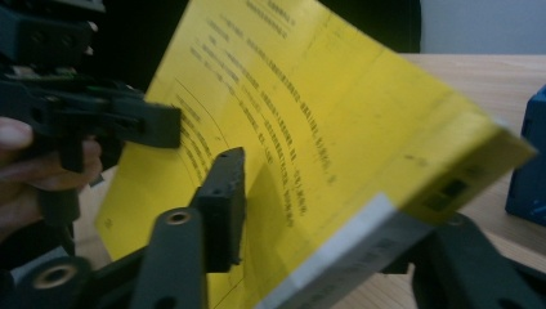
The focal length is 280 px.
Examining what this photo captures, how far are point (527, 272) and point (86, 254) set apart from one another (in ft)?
1.104

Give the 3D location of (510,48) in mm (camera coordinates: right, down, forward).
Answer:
(1243, -553, 1451)

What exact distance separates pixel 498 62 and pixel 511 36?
4.752 feet

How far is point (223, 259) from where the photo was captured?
0.243 feet

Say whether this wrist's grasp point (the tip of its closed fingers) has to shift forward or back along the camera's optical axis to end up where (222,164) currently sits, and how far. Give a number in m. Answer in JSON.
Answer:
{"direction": "back", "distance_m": 0.024}

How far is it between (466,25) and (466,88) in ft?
5.313

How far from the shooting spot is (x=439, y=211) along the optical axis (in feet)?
0.221

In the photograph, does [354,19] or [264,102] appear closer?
[264,102]

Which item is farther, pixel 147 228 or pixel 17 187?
pixel 17 187

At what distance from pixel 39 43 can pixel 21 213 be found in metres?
0.127

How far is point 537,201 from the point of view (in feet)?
0.581

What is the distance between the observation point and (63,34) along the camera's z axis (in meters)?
0.189

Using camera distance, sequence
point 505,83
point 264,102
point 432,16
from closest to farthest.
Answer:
point 264,102, point 505,83, point 432,16

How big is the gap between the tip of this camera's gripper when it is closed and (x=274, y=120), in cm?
2.4

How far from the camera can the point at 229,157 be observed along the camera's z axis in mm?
94

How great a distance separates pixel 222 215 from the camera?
0.071 m

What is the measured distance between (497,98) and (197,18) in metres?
0.345

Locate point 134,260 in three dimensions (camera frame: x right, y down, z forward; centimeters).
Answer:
(-3.0, 2.3, 6.0)

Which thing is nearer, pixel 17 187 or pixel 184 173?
pixel 184 173

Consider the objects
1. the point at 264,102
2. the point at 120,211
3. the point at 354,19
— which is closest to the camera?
the point at 264,102

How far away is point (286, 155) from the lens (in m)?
0.113

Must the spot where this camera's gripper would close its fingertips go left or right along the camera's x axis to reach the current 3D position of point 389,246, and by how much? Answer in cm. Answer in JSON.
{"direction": "right", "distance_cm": 2.3}

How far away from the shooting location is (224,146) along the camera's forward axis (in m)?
0.140

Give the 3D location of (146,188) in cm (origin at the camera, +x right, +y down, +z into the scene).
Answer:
(-7.8, 2.1, 17.2)

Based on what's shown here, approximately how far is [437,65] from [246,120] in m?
0.436

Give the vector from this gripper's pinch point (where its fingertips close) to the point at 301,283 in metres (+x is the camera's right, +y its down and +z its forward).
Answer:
(0.000, 0.033, -0.027)

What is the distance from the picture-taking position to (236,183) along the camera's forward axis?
0.078 m
